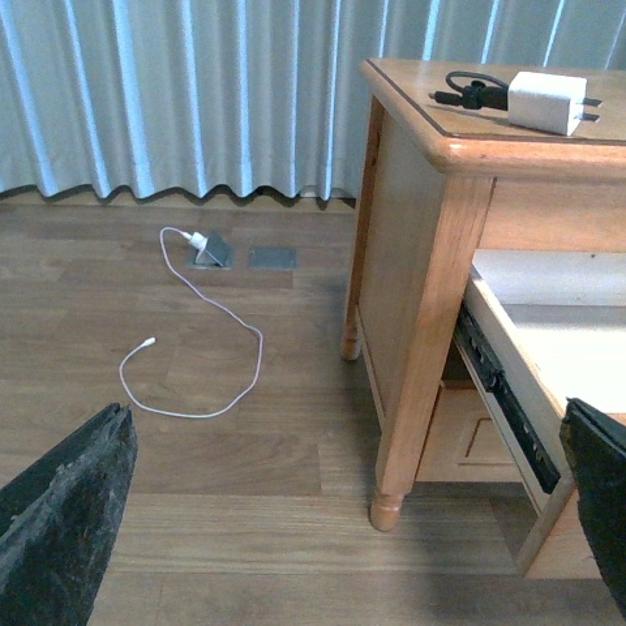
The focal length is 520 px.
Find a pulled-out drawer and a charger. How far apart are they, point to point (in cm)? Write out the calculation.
Pulled-out drawer: pixel (600, 329), depth ≈ 53.6 cm
Charger: pixel (548, 103), depth ≈ 36.8 cm
Offset in the image plane ≈ 21.4 cm
Depth offset = 53.6 - 36.8 = 16.8 cm
Straight-line distance = sqrt(offset in the image plane^2 + depth offset^2) = sqrt(21.4^2 + 16.8^2) = 27.2 cm
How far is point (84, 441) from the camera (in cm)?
8.3
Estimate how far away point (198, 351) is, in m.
1.002
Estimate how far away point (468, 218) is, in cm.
41.1
